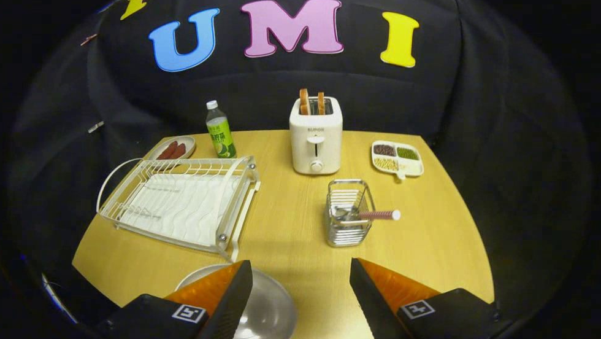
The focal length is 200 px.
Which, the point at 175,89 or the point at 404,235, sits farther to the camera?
the point at 175,89

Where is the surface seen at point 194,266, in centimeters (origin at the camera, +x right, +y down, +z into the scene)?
(-20.6, 20.8, 30.2)

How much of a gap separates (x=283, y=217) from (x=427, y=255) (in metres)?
0.306

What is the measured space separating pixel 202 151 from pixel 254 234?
0.426 metres

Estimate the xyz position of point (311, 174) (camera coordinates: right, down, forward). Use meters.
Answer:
(0.029, 0.015, 0.509)

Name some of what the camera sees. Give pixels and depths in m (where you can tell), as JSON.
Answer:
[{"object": "green bottle", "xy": [221, 131], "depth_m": 0.511}, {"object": "spoon", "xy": [379, 214], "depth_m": 0.238}, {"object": "wire basket", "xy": [346, 213]}, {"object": "divided snack tray", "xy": [397, 159], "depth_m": 0.514}, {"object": "silvery plate", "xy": [263, 317], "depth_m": 0.217}, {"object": "white dish rack", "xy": [180, 204], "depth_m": 0.429}]

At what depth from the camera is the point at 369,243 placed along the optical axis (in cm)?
33.1

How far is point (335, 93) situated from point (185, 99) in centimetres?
60.3

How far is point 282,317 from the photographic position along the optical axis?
0.704ft

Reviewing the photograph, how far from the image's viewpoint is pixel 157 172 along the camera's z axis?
1.787 feet

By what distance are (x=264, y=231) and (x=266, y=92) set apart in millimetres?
578

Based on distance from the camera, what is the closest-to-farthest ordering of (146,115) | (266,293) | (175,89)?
1. (266,293)
2. (175,89)
3. (146,115)

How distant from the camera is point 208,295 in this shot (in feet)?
0.258

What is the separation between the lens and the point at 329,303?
24.1 centimetres

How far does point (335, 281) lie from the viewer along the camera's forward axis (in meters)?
0.274

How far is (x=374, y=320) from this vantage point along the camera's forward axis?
2.89 inches

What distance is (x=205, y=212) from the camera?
0.404 metres

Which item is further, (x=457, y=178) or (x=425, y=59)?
(x=457, y=178)
